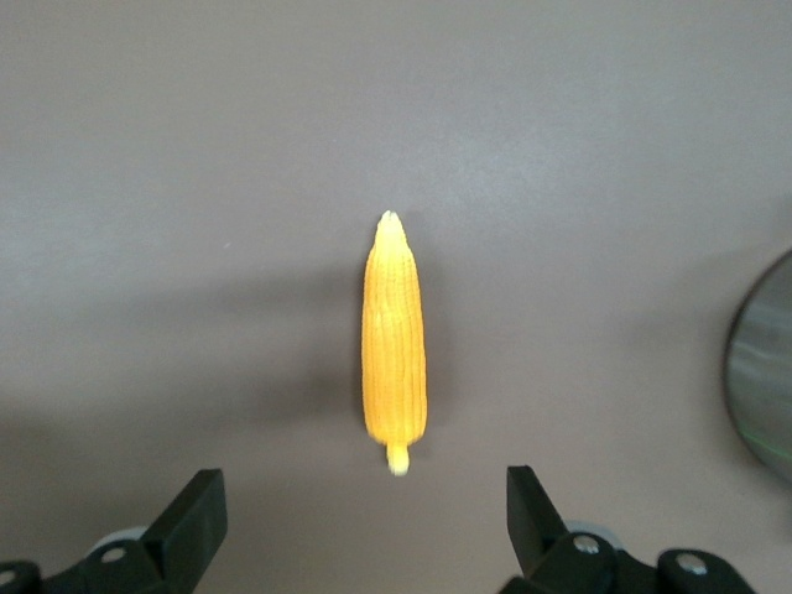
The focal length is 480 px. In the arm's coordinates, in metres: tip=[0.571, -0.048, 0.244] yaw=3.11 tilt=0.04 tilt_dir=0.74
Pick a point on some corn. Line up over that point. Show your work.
Corn: at (394, 358)
Where the gripper would land: (390, 340)
Gap right in the image ≈ 0.003 m
Gap up in the image ≈ -0.014 m
Image right, in the arm's axes = (cos(yaw), sin(yaw)) = (cos(3.11), sin(3.11)) = (-1.000, 0.032)
Image up, in the arm's axes = (-sin(yaw), cos(yaw)) = (-0.032, -1.000)
Move = gap right × image right + gap up × image up = 0.003 × (-1.000, 0.032) + (-0.014) × (-0.032, -1.000) = (-0.003, 0.014) m
Target = tip + move = (0.571, -0.048) + (-0.003, 0.014) = (0.568, -0.034) m
Length of the move = √((-0.003)² + 0.014²) = 0.014 m
Lined up before the move (within 0.02 m)? 0.014 < 0.02, so yes
